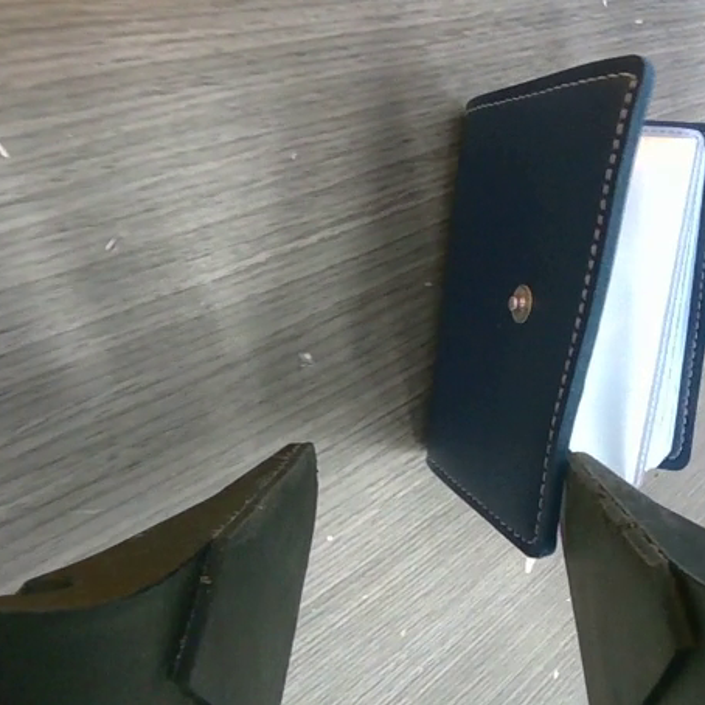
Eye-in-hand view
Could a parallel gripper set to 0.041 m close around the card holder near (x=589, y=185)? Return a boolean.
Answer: false
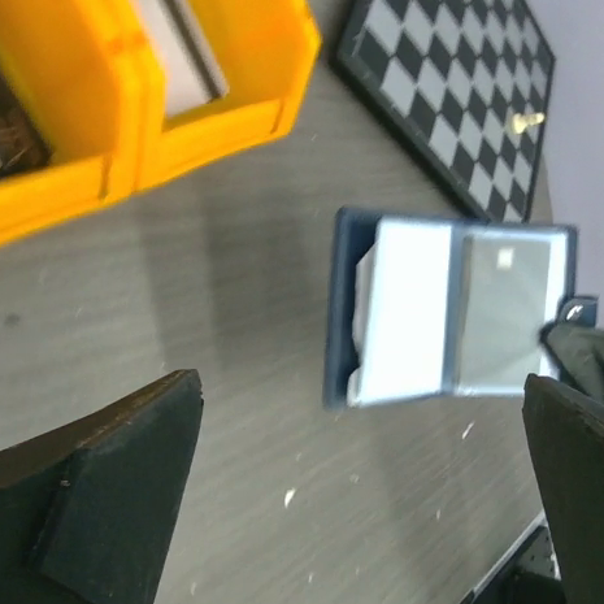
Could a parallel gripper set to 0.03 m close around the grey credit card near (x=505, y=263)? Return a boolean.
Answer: false
